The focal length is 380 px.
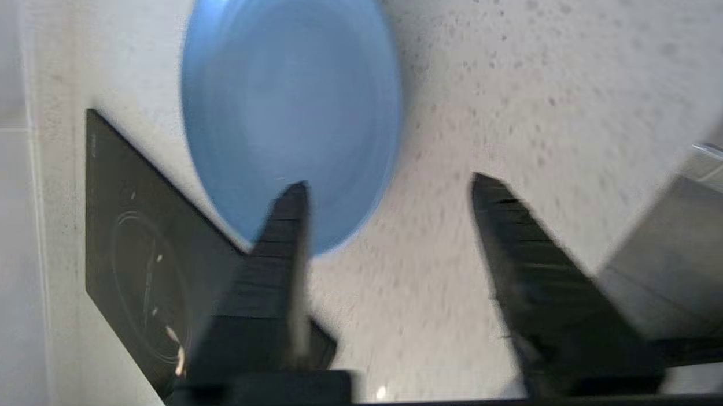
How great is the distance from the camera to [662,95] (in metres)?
0.146

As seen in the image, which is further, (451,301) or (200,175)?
(200,175)

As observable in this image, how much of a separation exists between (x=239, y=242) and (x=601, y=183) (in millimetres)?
280

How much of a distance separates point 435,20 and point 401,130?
58 mm

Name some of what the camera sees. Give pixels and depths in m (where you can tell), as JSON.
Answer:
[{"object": "black cooktop", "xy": [139, 256]}, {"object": "blue plate", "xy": [289, 111], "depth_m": 0.257}]

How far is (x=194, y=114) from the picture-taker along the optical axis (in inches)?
11.63

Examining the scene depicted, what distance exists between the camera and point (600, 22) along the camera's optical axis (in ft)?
0.506

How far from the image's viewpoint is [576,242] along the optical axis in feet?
0.561

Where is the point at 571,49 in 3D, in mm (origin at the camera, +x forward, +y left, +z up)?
(161, -89, 65)

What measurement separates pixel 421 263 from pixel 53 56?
53.6 centimetres

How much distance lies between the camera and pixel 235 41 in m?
0.268

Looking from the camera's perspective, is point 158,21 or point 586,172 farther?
point 158,21

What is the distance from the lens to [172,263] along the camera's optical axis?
408mm

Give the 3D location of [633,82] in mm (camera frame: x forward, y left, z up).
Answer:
(151, -108, 48)

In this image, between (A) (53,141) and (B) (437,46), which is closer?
(B) (437,46)

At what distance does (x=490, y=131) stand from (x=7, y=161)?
62.6 centimetres

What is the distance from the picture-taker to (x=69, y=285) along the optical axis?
0.670m

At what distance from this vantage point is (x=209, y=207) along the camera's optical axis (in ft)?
1.168
